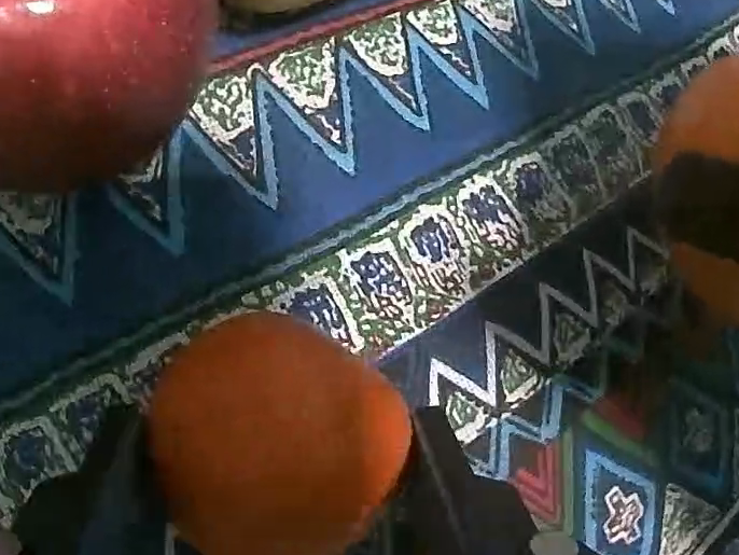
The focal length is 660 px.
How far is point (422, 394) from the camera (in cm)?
14.8
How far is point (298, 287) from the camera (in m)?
0.15
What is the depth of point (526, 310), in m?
0.16
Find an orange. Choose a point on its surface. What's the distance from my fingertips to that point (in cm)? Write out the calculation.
Where the fingertips would meet: pixel (270, 421), depth ≈ 13.1 cm
Orange: pixel (278, 439), depth ≈ 9.8 cm
Ahead = object depth - fingertip depth = 9.8 - 13.1 = -3.3 cm
Right of the fingertips ≈ 0.1 cm
Down from the fingertips ≈ -0.6 cm
Distance = √(ahead² + right² + down²) = √((-3.3)² + 0.1² + (-0.6)²) = 3.4 cm
